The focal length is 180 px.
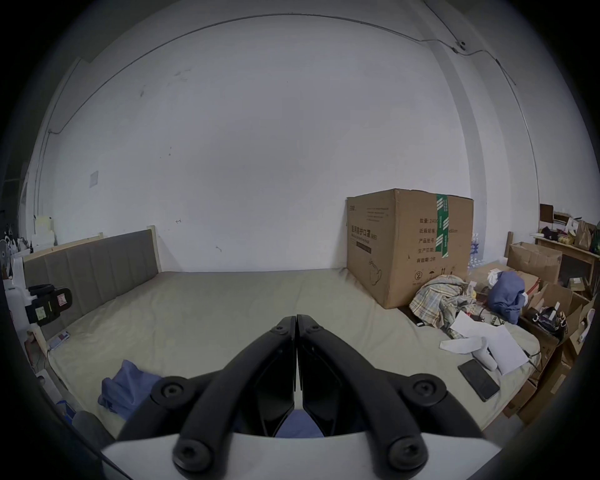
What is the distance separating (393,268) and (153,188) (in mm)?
1726

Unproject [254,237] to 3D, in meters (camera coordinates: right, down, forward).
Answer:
(-0.313, -0.017, 1.203)

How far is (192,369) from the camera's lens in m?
0.348

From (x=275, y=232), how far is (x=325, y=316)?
2.326 feet

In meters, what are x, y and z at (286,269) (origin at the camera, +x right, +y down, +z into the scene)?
(-0.098, 0.210, 1.254)

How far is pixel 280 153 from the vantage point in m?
1.110

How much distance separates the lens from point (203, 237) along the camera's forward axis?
1.183 m

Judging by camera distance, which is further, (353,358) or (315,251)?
(315,251)

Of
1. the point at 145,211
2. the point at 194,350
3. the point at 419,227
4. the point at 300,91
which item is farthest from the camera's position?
the point at 145,211

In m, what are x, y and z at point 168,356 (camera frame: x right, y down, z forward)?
(-0.406, 0.358, 0.369)

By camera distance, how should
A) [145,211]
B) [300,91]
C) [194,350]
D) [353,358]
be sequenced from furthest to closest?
[145,211], [300,91], [194,350], [353,358]

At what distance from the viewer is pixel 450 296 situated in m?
0.527

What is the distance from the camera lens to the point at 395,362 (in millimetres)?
373

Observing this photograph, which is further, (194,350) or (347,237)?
(347,237)

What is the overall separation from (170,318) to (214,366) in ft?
1.190

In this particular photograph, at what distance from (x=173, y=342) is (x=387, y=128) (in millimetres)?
1759

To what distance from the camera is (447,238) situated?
0.623 metres

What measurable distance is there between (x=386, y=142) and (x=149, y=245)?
1.985 metres

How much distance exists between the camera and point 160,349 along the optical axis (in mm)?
386

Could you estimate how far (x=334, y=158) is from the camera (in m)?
1.129

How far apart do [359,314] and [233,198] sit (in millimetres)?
1040

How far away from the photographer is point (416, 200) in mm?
592
